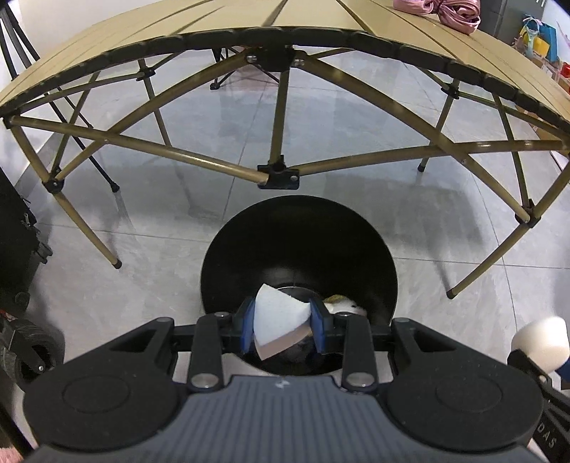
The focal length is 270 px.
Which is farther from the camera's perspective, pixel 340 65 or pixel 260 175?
pixel 340 65

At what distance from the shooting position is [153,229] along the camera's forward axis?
643 millimetres

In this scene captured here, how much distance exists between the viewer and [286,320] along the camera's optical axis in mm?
129

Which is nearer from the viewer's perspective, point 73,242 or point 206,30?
point 206,30

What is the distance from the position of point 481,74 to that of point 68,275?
0.882m

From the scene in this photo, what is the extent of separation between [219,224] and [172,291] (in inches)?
7.93

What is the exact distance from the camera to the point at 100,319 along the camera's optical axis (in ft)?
1.659

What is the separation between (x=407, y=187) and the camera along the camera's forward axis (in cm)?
72.2

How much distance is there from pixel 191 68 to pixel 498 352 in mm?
1794

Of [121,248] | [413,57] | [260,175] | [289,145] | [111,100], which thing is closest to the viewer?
[413,57]

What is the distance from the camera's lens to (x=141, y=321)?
1.682ft

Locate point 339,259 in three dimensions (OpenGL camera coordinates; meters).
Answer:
(0.084, -0.033, -0.393)

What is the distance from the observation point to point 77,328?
487 mm

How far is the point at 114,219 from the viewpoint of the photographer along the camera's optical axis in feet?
2.168

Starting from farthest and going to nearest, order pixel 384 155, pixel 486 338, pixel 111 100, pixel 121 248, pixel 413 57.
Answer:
1. pixel 111 100
2. pixel 121 248
3. pixel 486 338
4. pixel 384 155
5. pixel 413 57

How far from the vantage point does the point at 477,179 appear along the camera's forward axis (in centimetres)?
76.1

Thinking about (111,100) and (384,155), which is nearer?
(384,155)

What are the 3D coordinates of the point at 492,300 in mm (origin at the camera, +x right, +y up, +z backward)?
(550, -166, -528)

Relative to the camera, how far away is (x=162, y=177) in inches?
29.23

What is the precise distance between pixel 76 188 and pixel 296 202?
88.1 centimetres

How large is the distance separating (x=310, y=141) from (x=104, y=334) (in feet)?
2.665

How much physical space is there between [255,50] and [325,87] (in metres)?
1.034

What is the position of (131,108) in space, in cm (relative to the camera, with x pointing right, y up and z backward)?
(-72.7, 61.5, -100.6)
